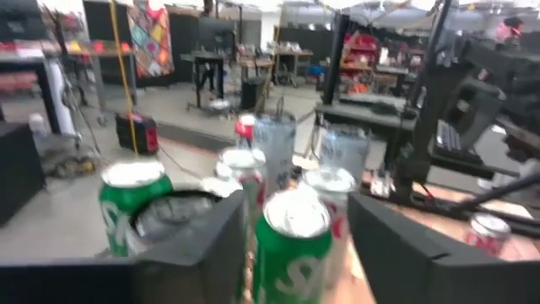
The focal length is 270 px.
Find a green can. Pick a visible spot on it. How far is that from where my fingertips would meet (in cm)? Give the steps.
Where the fingertips would meet: pixel (297, 202), depth ≈ 11.0 cm
Green can: pixel (290, 245), depth ≈ 19.6 cm
Ahead = object depth − fingertip depth = 19.6 − 11.0 = 8.6 cm
Right of the fingertips ≈ 0.3 cm
Down from the fingertips ≈ 4.6 cm
Distance = √(ahead² + right² + down²) = √(8.6² + 0.3² + 4.6²) = 9.8 cm
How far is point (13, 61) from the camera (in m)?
2.327
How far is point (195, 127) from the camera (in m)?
3.793
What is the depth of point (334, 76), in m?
1.225
